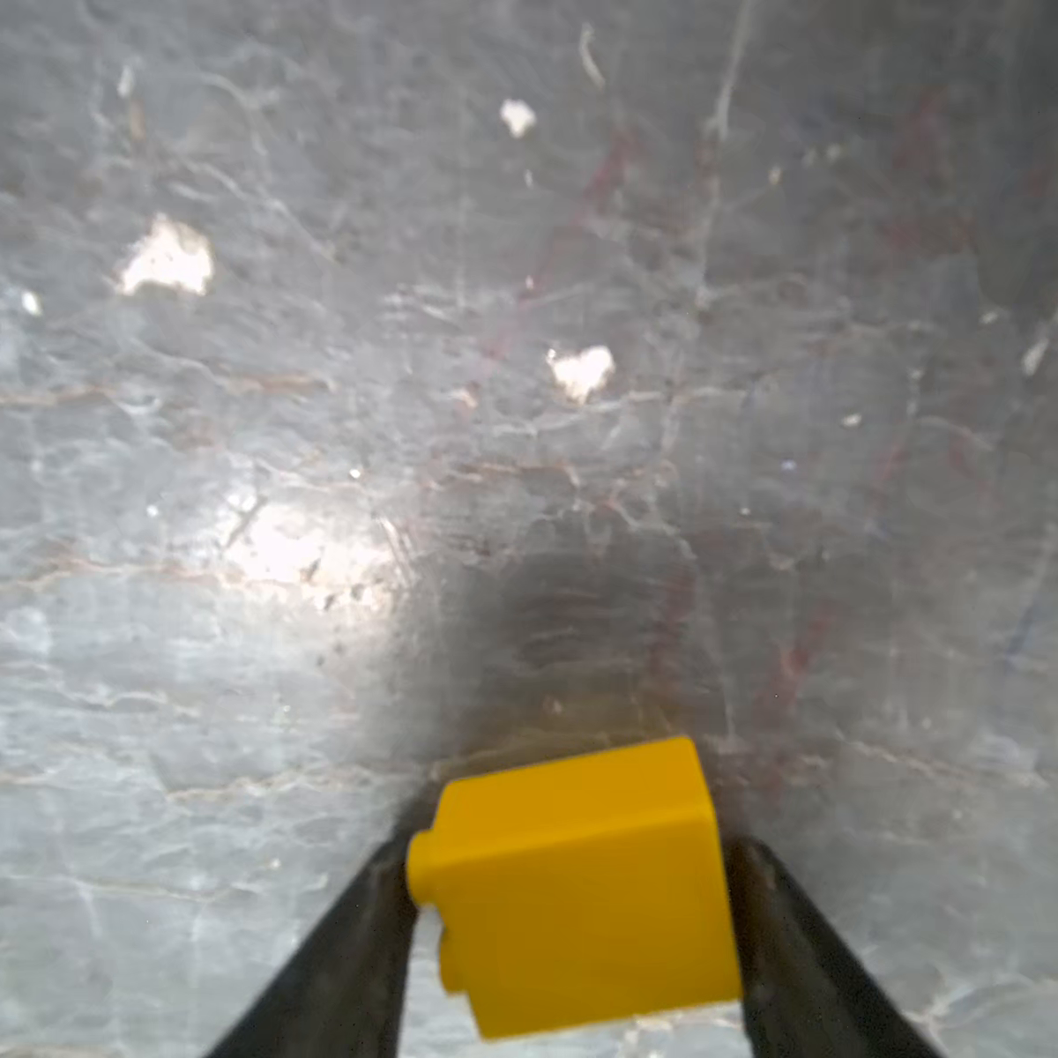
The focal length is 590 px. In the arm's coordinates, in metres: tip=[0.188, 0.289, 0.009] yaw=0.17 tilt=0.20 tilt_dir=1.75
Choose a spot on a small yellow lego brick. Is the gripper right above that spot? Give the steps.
Small yellow lego brick: pixel (566, 865)
Spot straight below the gripper: (582, 867)
Error right in the image ≈ -0.002 m
Error up in the image ≈ 0.012 m
Image right, in the arm's axes = (cos(yaw), sin(yaw)) = (cos(0.17), sin(0.17)) = (0.986, 0.169)
Image up, in the arm's axes = (-sin(yaw), cos(yaw)) = (-0.169, 0.986)
Move = error right * image right + error up * image up = -0.002 * (0.986, 0.169) + 0.012 * (-0.169, 0.986) = (-0.004, 0.011) m
Goal = tip + move = (0.188, 0.289) + (-0.004, 0.011) = (0.184, 0.300) m
Distance to move = sqrt((-0.004)^2 + 0.011^2) = 0.012 m
Lined up (within 0.02 m)? 0.012 < 0.02, so yes
